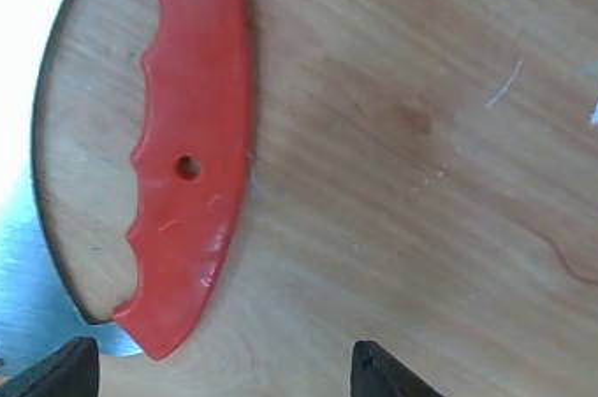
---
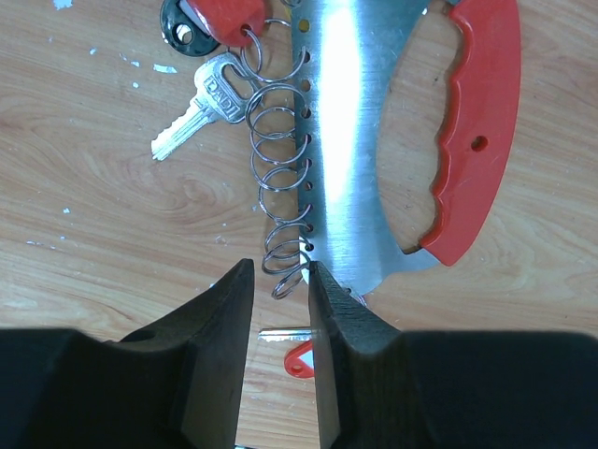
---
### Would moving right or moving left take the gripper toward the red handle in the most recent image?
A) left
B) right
B

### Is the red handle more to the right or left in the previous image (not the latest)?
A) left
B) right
A

